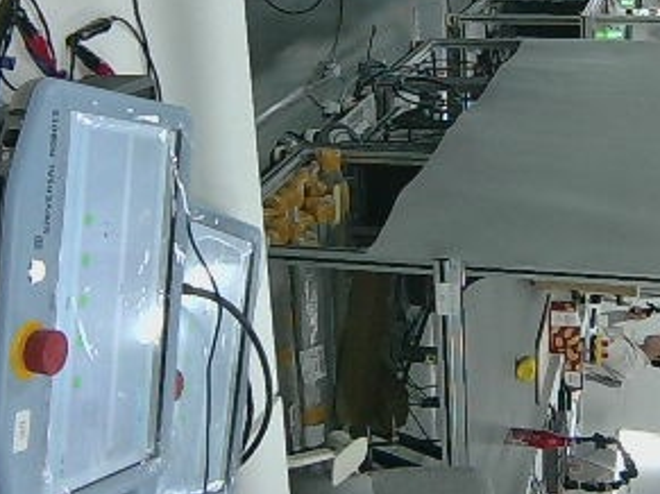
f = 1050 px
what's the real distance point (55, 336) to point (26, 304)
(Unit: millimetres)
29 mm.
How far is point (26, 304) from me, looking through this camera? (Unit: millimetres)
695 mm.
Between point (144, 415) and point (146, 236), how far is it? (Unit: millimetres)
142 mm.
how much farther is point (227, 322) compared to point (5, 304)
(Unit: millimetres)
383 mm.
Which one's further back, point (55, 336) or point (146, 236)?
Point (146, 236).
Compute the depth of point (28, 146) in camera coordinates. (Unit: millimetres)
696 mm.
